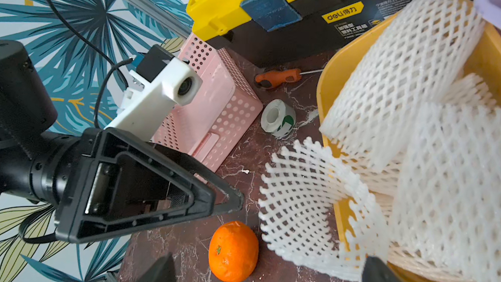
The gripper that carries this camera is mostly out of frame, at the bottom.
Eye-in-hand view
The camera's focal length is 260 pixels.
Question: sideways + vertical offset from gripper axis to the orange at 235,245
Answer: left: 4.3cm and down: 20.5cm

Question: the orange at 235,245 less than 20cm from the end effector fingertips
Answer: no

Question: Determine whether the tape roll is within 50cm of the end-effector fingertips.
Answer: yes

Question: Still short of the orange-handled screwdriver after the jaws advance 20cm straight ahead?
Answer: yes

